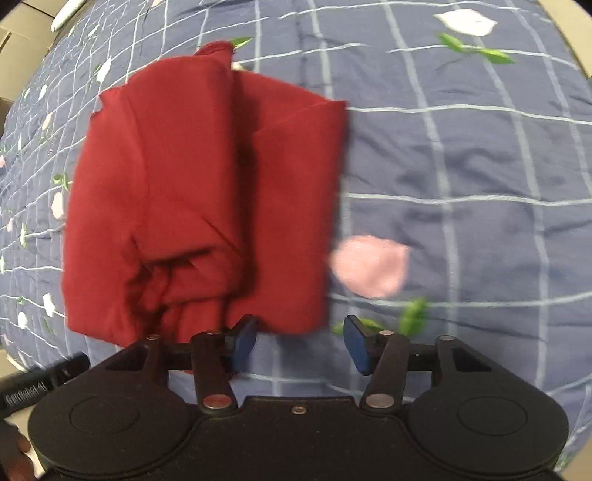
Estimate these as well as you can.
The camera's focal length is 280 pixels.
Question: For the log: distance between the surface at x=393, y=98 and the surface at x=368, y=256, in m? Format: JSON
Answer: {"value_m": 0.113}

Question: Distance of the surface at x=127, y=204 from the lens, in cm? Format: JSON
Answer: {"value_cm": 17.1}

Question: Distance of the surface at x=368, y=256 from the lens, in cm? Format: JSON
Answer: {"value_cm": 16.9}

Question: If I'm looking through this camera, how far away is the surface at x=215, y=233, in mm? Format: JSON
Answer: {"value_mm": 151}

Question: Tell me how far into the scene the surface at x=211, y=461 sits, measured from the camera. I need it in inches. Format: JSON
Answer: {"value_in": 1.5}

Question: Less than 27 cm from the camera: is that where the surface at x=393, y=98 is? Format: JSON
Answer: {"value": true}

